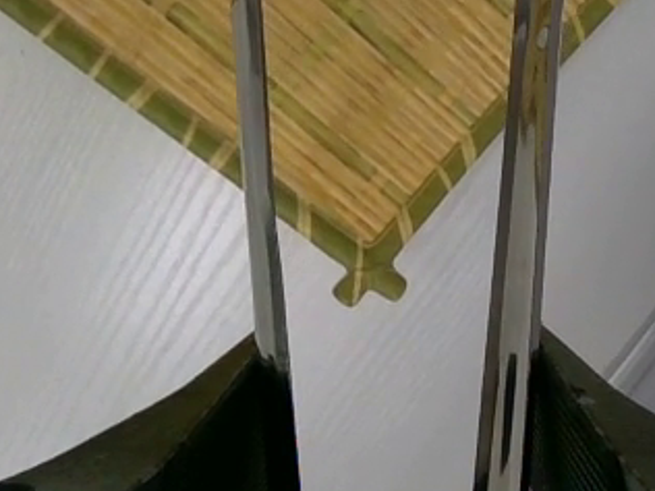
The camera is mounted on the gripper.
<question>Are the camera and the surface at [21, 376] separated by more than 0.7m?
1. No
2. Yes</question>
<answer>1</answer>
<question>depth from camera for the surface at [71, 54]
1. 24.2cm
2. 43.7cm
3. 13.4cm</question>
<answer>1</answer>
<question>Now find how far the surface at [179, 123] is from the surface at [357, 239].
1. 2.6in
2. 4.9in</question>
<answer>1</answer>
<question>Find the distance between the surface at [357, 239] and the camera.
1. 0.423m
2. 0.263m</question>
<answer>2</answer>
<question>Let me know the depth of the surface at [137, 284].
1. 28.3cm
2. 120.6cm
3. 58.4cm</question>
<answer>1</answer>
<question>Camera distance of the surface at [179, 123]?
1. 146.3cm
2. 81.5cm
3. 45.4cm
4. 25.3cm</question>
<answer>4</answer>
